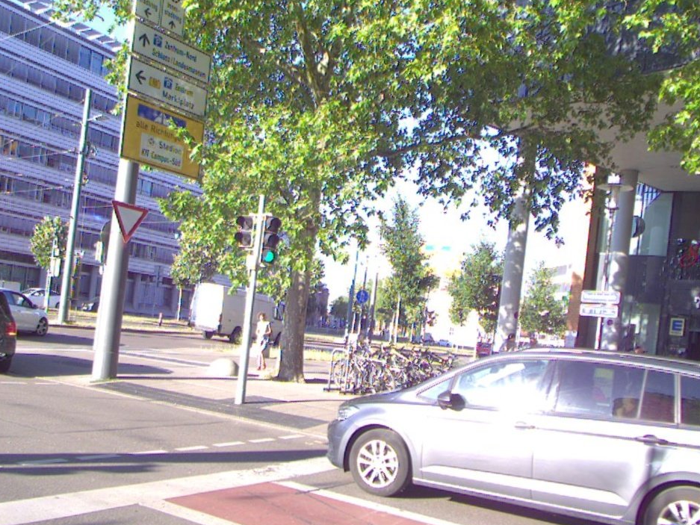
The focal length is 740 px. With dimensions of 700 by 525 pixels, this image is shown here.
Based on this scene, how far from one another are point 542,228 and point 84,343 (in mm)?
15422

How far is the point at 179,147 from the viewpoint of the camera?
15.2m

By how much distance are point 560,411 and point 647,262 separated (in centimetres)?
3544

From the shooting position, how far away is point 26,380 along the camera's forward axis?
13.4 m

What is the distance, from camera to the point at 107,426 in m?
9.35

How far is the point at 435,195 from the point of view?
1840 cm

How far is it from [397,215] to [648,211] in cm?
1369

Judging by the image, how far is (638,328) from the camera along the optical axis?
40.2m

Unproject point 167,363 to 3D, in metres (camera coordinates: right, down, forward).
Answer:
(-5.03, 2.66, 19.93)

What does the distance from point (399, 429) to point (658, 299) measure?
115ft

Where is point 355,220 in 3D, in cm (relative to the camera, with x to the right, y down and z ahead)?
(8, -79, 1506)

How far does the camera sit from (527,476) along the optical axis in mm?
6455

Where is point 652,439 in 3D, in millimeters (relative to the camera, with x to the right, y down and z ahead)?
(2486, 1406, 6071)

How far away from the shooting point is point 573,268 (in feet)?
130

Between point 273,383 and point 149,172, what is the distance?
208 inches

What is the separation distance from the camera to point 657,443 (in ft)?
19.7

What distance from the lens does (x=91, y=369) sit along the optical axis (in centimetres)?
1612

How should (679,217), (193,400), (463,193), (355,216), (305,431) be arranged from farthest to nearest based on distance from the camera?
(679,217) > (463,193) > (355,216) > (193,400) > (305,431)

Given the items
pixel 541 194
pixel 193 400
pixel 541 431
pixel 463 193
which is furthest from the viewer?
pixel 541 194

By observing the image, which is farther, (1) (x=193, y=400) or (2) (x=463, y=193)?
(2) (x=463, y=193)

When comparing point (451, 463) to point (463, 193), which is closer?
point (451, 463)

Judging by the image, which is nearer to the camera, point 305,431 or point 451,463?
point 451,463

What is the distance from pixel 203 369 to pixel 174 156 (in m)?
6.26
